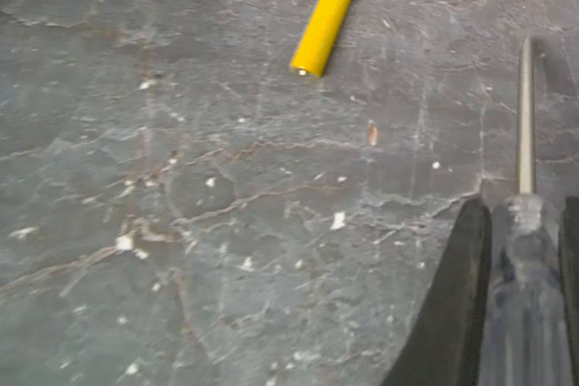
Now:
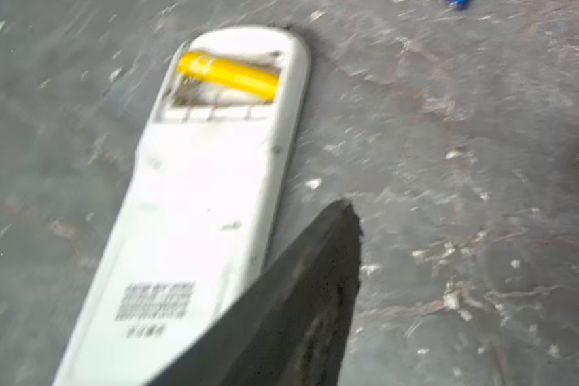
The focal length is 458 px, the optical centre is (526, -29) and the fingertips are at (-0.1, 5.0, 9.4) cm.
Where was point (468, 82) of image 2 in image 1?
[177, 4]
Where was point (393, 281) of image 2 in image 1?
[52, 238]
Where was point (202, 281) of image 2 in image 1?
out of view
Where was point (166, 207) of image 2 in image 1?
out of view
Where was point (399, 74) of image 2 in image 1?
[92, 12]
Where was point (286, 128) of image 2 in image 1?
out of view
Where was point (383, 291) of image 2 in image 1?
[37, 253]
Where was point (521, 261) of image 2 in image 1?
[218, 178]
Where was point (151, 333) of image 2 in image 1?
out of view
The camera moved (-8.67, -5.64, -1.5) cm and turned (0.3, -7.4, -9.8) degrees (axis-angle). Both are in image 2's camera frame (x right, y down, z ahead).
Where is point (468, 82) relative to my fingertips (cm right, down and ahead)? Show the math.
In image 1: (177, 4)
Lens distortion: small
Without the rotation = (177, 4) rotated by (-0.3, 7.4, 9.8) degrees = (262, -47)
Parallax in x = 262 - 468 = -206 px
Pixels from centre = 262 - 526 = -264 px
Depth = (focal length * move right - pixels from centre * move ahead) / parallax = (458 * (-8.67) - (-264) * (-1.5)) / (-206) = (-3970.86 - 396) / (-206) = -4366.86 / (-206) = 21.2 cm
Right of the camera ~ -2.7 cm
Down from the camera ~ 4.8 cm
From the fingertips = (right, down, depth) - fingertips = (-2.7, 4.8, 21.2) - (-0.1, 5.0, 9.4) = (-2.6, -0.2, 11.8) cm
If I closed now, would that point be between the fingertips? no
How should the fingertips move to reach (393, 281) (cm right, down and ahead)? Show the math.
In image 1: (52, 238)
Lens distortion: small
Without the rotation = (52, 238) rotated by (-0.3, 7.4, 9.8) degrees = (127, 140)
Parallax in x = 127 - 393 = -266 px
Pixels from centre = 127 - 526 = -399 px
Depth = (focal length * move right - pixels from centre * move ahead) / parallax = (458 * (-8.67) - (-399) * (-1.5)) / (-266) = (-3970.86 - 598.5) / (-266) = -4569.36 / (-266) = 17.2 cm
Right of the camera ~ -5.0 cm
Down from the camera ~ 10.9 cm
From the fingertips = (right, down, depth) - fingertips = (-5.0, 10.9, 17.2) - (-0.1, 5.0, 9.4) = (-4.9, 5.9, 7.8) cm
If I closed now, would that point be between the fingertips? no
